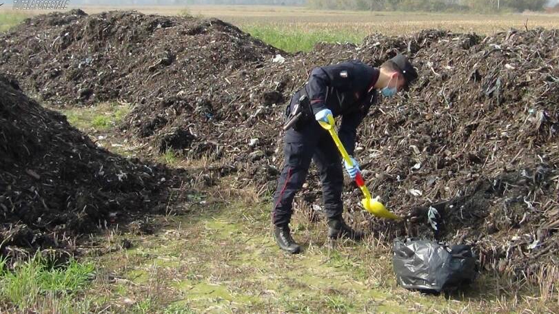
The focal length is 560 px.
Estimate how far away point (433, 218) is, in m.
4.41
